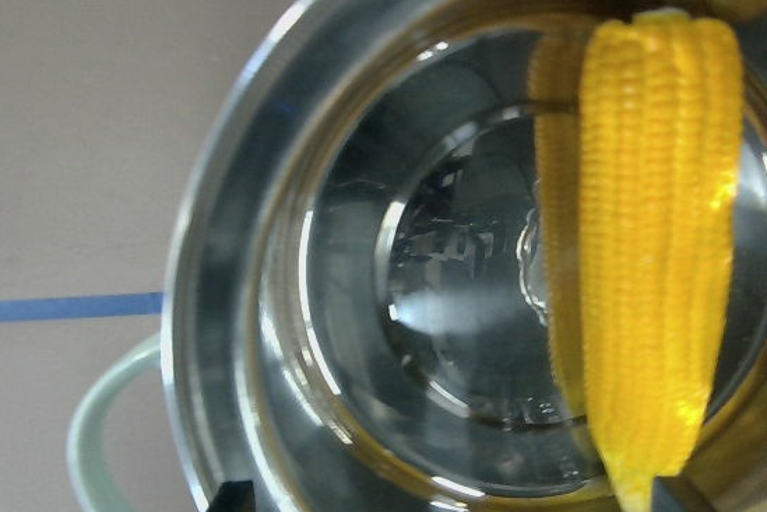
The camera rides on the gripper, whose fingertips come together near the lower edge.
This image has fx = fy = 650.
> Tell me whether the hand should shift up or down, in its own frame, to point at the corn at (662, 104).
up
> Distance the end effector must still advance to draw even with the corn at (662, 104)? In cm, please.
3.5
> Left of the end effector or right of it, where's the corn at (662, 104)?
right
